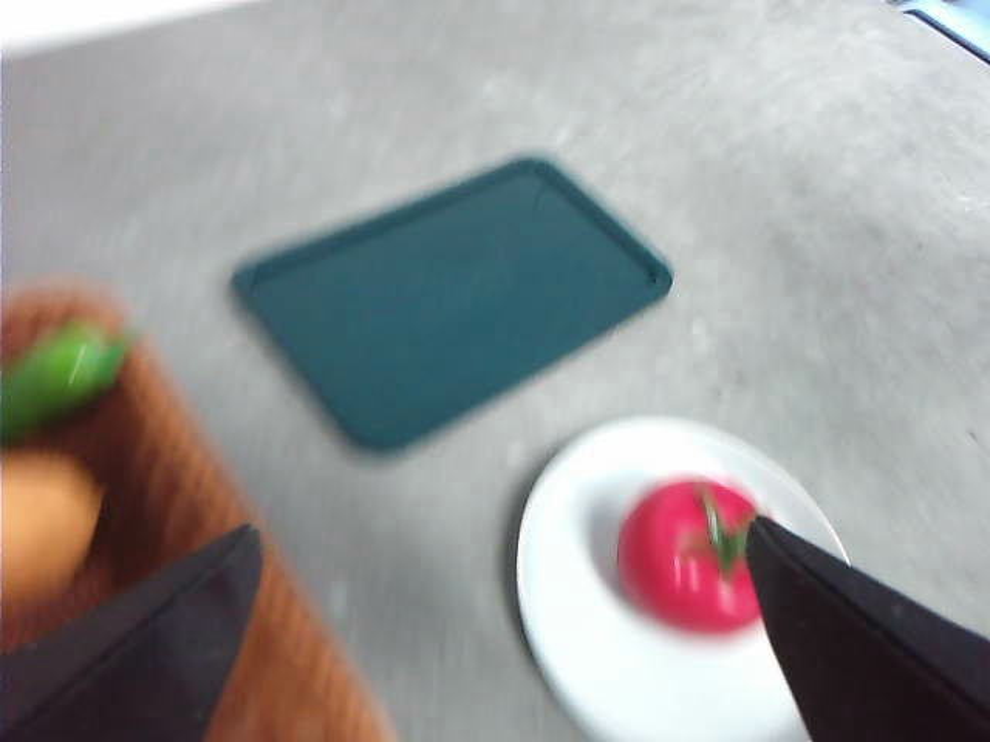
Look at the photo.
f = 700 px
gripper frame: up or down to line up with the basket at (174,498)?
For pointing at the basket at (174,498), the required vertical shift in gripper coordinates is down.

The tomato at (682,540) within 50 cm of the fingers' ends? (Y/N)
Y.

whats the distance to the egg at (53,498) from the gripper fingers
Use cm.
approx 24.5 cm

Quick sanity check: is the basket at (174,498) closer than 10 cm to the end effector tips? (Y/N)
N.

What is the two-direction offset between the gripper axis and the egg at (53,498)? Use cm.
To center the egg at (53,498) on the tool axis, the gripper moves 18.4 cm to the left and 7.7 cm down.

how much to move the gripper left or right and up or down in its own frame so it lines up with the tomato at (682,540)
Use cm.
Go 8.4 cm to the right and 12.3 cm down.

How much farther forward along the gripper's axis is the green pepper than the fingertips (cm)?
Looks like 17.9 cm.

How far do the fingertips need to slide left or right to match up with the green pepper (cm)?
Best guess: 18.6 cm to the left.

